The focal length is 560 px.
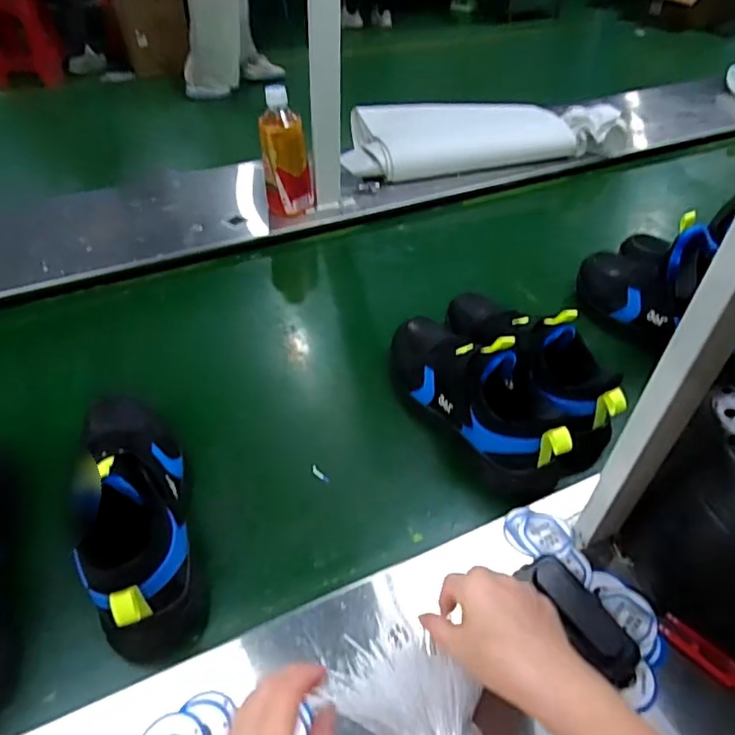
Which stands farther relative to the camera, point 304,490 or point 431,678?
point 304,490

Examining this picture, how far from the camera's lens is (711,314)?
33.3 centimetres

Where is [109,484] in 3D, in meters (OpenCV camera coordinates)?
(-0.207, 0.094, 0.452)

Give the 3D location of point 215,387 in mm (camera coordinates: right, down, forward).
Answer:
(-182, 25, 678)

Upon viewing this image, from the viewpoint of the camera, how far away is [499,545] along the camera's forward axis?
52.4 cm

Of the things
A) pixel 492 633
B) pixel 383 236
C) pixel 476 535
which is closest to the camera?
pixel 492 633

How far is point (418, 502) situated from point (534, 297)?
366mm

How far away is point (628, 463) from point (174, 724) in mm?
390

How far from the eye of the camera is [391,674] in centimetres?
44.2

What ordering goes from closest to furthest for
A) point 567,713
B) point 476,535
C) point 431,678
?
point 567,713
point 431,678
point 476,535

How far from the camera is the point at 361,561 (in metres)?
0.54

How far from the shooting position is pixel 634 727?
12.23 inches

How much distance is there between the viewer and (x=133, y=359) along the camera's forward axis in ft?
2.29

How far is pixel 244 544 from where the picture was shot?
0.54 meters

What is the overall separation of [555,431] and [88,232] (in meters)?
0.72

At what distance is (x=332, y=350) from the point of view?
0.74 m

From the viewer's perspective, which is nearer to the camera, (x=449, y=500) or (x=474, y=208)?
(x=449, y=500)

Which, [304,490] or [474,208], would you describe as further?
[474,208]

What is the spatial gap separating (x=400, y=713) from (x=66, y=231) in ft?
2.53

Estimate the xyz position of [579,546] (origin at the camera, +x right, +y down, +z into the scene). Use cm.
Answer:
(19.6, 16.5, 52.3)

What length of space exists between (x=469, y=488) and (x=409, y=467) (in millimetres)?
69

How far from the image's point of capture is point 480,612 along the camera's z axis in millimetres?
376

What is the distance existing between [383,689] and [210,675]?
13.7 cm
